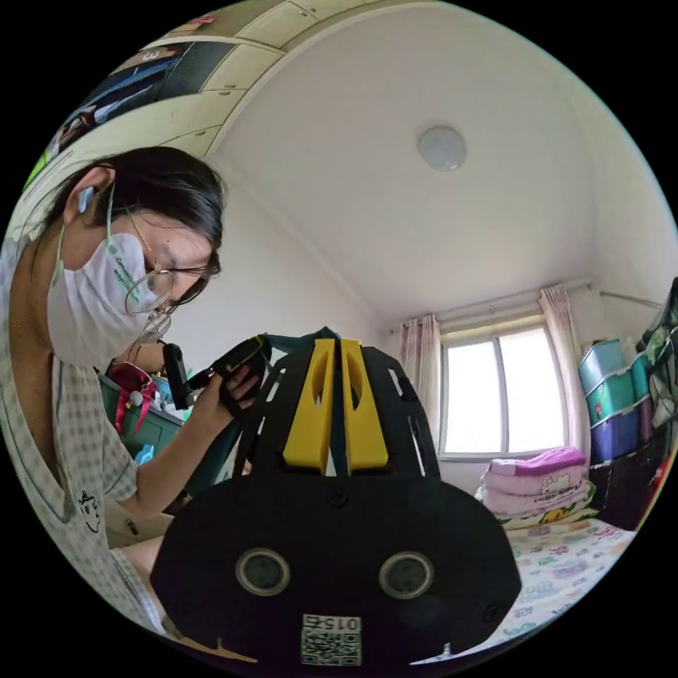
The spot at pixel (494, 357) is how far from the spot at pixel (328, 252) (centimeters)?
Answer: My estimate is 227.5cm.
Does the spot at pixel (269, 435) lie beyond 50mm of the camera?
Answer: yes
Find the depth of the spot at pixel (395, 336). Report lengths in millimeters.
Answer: Somewhere near 2780mm.
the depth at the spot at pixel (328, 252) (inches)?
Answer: Roughly 79.7in.
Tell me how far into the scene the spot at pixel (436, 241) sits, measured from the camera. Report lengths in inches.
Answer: Depth: 63.0in.
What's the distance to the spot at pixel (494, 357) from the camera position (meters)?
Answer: Around 1.923m.
